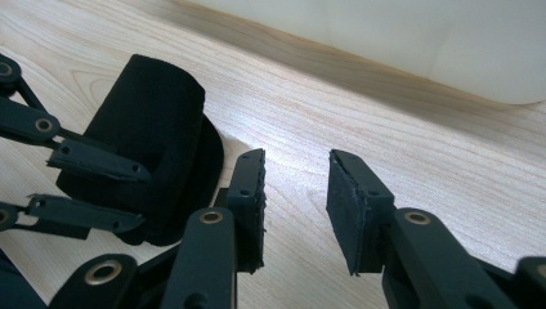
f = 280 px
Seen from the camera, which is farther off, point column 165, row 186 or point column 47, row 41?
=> point column 47, row 41
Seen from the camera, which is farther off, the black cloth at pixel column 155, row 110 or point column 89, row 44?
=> point column 89, row 44
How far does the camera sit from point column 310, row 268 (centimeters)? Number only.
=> 13.6
